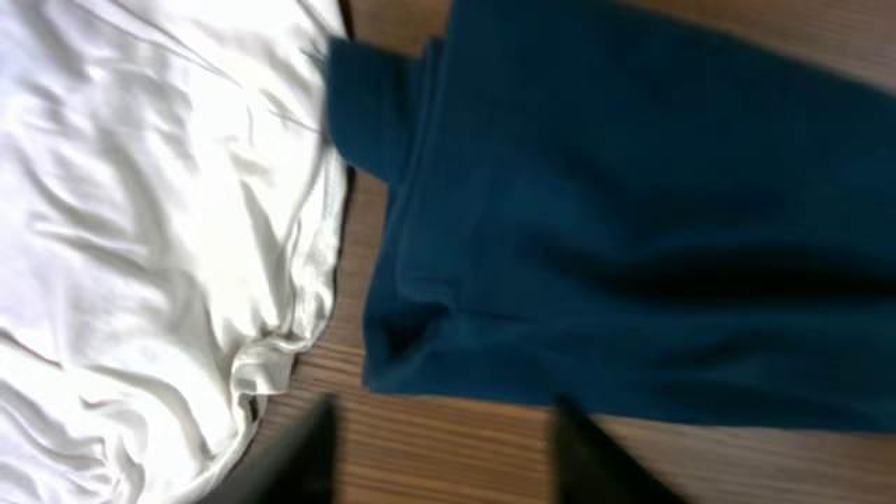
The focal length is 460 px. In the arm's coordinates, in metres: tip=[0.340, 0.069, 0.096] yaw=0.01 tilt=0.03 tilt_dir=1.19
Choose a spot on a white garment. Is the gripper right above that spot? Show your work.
White garment: pixel (172, 175)
Going straight down, the gripper lands at: (443, 246)
Gap right in the picture: about -0.098 m
Gap up in the picture: about 0.027 m
Picture right, in the arm's axes = (cos(yaw), sin(yaw)) = (cos(0.01), sin(0.01)) = (1.000, 0.010)
Picture up, in the arm's axes = (-sin(yaw), cos(yaw)) = (-0.010, 1.000)
Move = gap right * picture right + gap up * picture up = -0.098 * (1.000, 0.010) + 0.027 * (-0.010, 1.000) = (-0.098, 0.026) m
Target = tip + move = (0.340, 0.069) + (-0.098, 0.026) = (0.242, 0.095) m
Length of the move = sqrt((-0.098)^2 + 0.026^2) = 0.101 m
Lined up (within 0.02 m)? 0.101 >= 0.02, so no
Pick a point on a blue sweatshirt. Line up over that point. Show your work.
Blue sweatshirt: pixel (636, 265)
Going straight down, the gripper lands at: (443, 246)
Gap right in the picture: about 0.078 m
Gap up in the picture: about -0.010 m
Picture right, in the arm's axes = (cos(yaw), sin(yaw)) = (cos(0.01), sin(0.01)) = (1.000, 0.010)
Picture up, in the arm's axes = (-sin(yaw), cos(yaw)) = (-0.010, 1.000)
Move = gap right * picture right + gap up * picture up = 0.078 * (1.000, 0.010) + (-0.010) * (-0.010, 1.000) = (0.078, -0.009) m
Target = tip + move = (0.340, 0.069) + (0.078, -0.009) = (0.418, 0.060) m
Length of the move = sqrt(0.078^2 + (-0.009)^2) = 0.079 m
Already lined up (within 0.02 m)? 0.079 >= 0.02, so no
